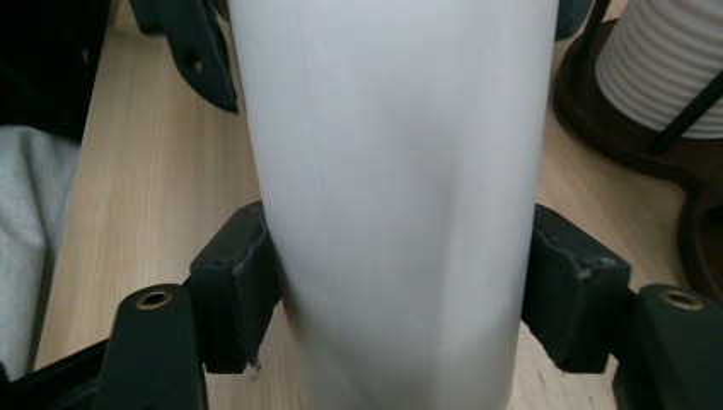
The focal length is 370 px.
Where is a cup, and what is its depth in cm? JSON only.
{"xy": [401, 195], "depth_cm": 5.9}
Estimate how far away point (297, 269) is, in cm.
7.3
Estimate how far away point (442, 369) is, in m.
0.07
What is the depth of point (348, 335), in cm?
7.3
